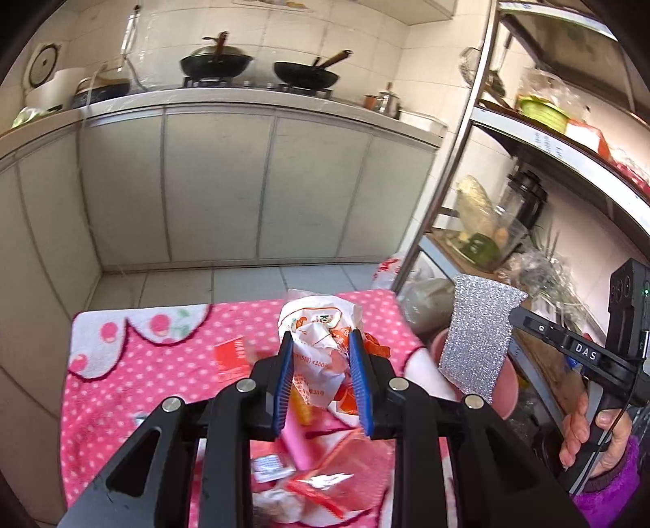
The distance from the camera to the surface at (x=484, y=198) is 21 inches.
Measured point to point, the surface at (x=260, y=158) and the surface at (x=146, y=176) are 17 inches apart.
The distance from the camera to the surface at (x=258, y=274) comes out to 45 inches.
